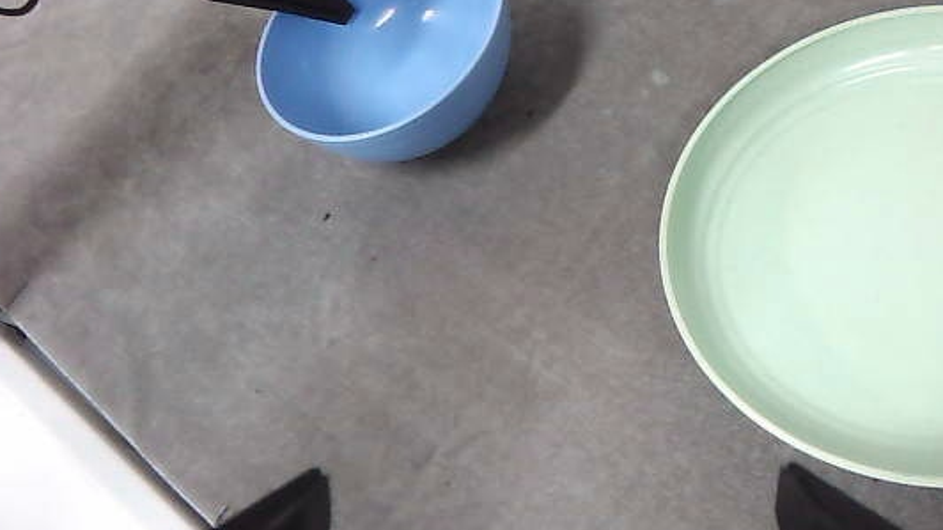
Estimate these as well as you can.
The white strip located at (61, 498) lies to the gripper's left.
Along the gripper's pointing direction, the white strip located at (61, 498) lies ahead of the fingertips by twenty-four centimetres.
